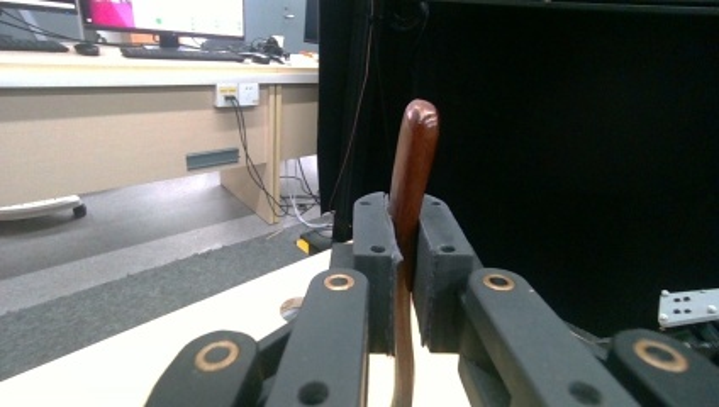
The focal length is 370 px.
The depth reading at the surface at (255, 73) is 1.4m.
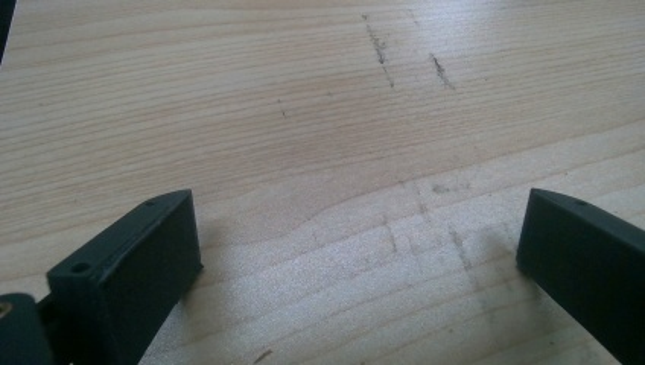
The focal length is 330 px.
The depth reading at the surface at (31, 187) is 0.1m.
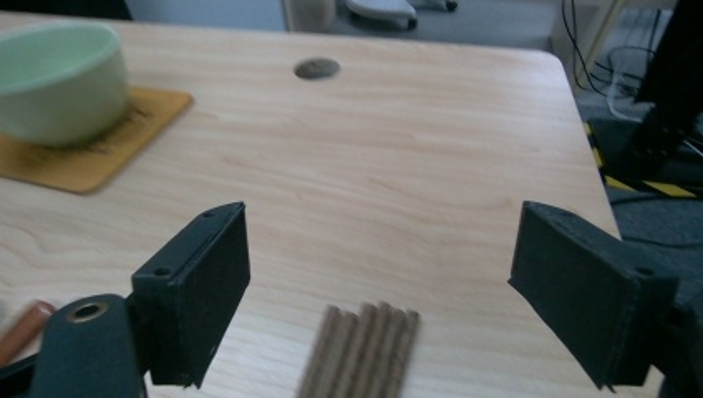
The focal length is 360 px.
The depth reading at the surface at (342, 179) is 0.3m.
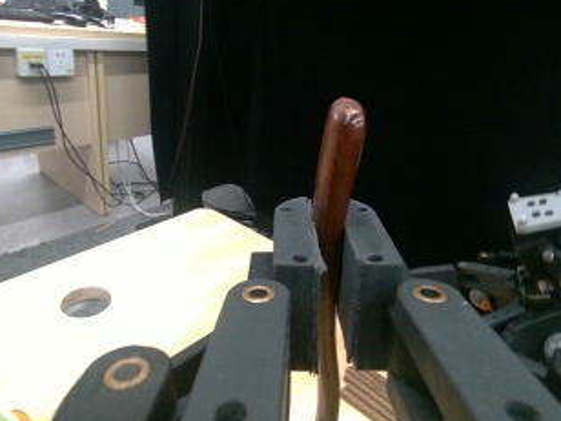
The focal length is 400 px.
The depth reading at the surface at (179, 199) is 1.6m.
